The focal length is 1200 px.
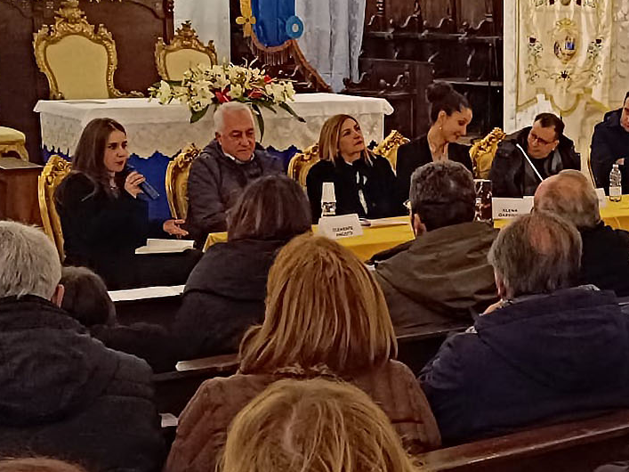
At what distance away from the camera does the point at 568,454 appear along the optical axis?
2.74 meters

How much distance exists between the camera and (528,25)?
866 cm

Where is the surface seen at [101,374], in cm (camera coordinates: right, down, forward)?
(-43, 28, 243)

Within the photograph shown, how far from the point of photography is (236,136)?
561 cm

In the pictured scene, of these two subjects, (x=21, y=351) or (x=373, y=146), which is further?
(x=373, y=146)

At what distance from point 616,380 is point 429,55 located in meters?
8.46

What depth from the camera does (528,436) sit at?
269 cm

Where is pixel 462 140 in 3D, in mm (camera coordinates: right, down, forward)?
(810, -527, 6651)

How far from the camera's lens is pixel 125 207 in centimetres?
496

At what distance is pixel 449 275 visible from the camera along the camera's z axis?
387 centimetres

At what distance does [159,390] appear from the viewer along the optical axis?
3.26 metres

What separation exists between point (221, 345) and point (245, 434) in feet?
6.14

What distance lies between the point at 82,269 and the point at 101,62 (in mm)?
6568

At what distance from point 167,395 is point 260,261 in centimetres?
48

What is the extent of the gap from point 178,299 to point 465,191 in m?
1.03

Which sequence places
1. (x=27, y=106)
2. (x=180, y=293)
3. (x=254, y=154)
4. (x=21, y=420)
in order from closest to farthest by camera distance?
1. (x=21, y=420)
2. (x=180, y=293)
3. (x=254, y=154)
4. (x=27, y=106)

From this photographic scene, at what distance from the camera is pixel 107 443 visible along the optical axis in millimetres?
2445

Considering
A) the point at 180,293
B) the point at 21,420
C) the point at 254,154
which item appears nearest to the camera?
the point at 21,420

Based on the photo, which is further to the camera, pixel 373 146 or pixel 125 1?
pixel 125 1

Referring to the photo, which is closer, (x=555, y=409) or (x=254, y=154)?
(x=555, y=409)

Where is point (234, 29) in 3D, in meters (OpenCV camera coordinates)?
(-0.74, -1.91, 11.05)

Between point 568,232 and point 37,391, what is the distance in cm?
133

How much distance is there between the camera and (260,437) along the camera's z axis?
63.6 inches
